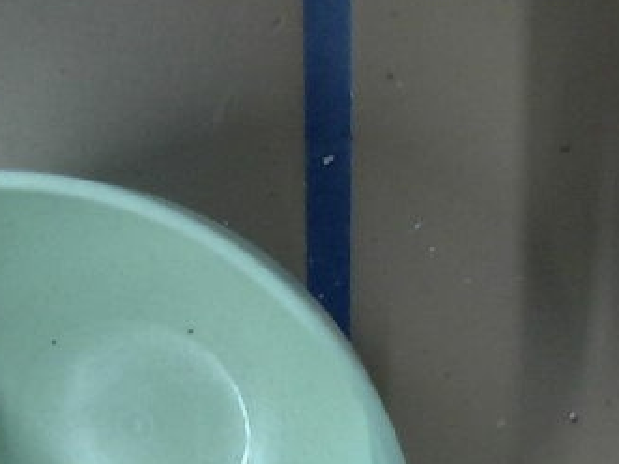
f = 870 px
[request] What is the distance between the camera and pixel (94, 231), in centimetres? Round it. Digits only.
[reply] 17
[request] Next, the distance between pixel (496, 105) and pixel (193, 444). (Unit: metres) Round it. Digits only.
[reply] 0.10
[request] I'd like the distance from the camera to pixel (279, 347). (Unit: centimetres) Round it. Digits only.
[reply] 19
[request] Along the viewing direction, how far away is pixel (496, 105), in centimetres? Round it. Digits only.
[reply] 19
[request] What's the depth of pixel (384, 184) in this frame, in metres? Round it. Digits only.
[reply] 0.19
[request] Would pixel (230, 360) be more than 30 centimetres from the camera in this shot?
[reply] No.
